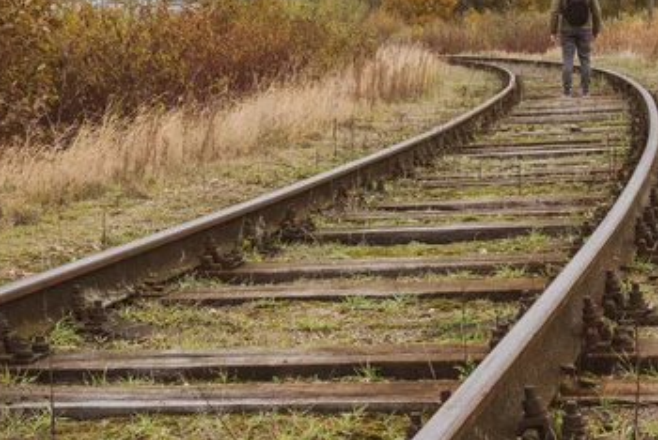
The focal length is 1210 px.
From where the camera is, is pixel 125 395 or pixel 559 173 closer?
pixel 125 395

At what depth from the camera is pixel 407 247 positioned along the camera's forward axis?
20.3ft

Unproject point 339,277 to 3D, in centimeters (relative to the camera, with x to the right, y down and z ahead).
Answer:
(5, 27, 560)

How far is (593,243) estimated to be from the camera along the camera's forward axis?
4.85 m

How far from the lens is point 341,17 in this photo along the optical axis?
2369 centimetres

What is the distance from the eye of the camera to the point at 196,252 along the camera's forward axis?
596 centimetres

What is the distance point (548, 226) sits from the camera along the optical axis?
6.36m

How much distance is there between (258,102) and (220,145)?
6.84ft

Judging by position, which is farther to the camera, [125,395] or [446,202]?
[446,202]

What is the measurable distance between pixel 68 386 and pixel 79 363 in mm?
252

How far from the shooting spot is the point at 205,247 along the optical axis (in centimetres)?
592

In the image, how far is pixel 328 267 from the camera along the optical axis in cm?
562

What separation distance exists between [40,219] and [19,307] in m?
3.38

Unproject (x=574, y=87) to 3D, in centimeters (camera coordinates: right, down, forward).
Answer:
(376, -203, 1851)

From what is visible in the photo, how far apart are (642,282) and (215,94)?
8.65m

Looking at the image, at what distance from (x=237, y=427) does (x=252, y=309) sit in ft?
5.29

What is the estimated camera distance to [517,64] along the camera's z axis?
29398 mm

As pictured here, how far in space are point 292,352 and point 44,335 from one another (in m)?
1.12

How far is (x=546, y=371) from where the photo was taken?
3.55 m

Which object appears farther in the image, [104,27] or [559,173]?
[104,27]

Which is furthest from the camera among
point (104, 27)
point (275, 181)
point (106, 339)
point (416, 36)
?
point (416, 36)

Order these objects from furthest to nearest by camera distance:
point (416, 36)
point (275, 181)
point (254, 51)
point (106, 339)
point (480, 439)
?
point (416, 36) → point (254, 51) → point (275, 181) → point (106, 339) → point (480, 439)

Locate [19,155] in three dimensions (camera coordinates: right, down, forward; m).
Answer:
(-2.34, -0.49, 9.32)
